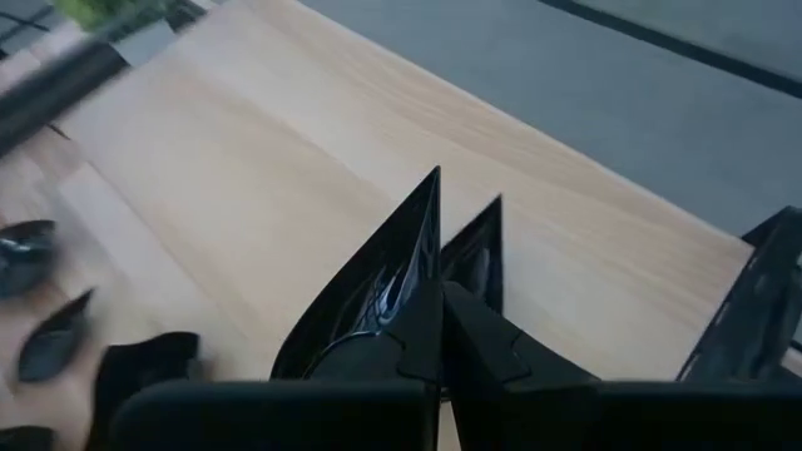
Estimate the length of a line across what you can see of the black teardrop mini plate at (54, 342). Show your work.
Real span ≈ 4.3 cm
Opposite edges: (43, 323), (75, 355)
Span in the image = √((75 - 43)² + (355 - 323)²) = 45 px
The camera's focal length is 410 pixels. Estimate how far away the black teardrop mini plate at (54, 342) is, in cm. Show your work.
Distance from the camera = focal length · real span / span in the image = 410 · 4.3 / 45 = 39.2 cm
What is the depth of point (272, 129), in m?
0.268
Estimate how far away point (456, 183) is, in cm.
23.2
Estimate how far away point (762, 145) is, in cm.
123.8
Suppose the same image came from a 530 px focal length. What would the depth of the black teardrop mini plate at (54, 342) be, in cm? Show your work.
Distance from the camera = focal length · real span / span in the image = 530 · 4.3 / 45 = 50.6 cm
